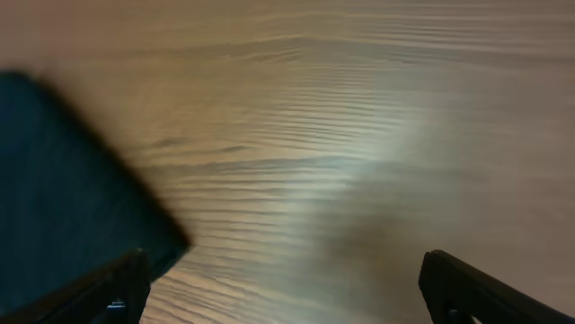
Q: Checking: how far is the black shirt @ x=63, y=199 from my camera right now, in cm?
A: 28.7
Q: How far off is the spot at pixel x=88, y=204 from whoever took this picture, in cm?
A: 27.7
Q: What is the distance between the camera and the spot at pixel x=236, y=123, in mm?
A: 271
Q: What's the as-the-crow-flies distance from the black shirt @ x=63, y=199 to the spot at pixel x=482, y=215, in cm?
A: 37.3
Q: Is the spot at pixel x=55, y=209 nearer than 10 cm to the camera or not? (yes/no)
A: no
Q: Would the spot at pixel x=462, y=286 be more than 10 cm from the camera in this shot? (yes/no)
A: no
